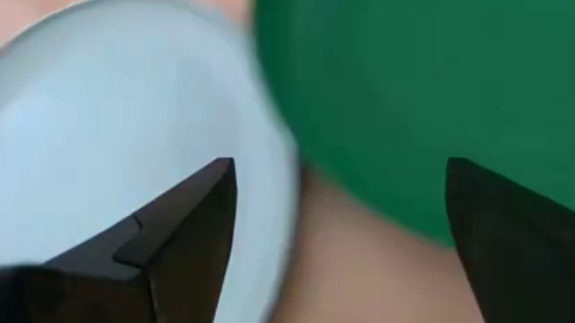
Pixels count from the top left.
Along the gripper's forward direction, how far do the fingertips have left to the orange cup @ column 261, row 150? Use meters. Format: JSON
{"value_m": null}
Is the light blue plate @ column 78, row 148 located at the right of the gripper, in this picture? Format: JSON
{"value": false}
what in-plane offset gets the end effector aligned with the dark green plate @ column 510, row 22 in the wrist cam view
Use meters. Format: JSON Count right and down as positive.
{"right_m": 0.087, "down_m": -0.019}
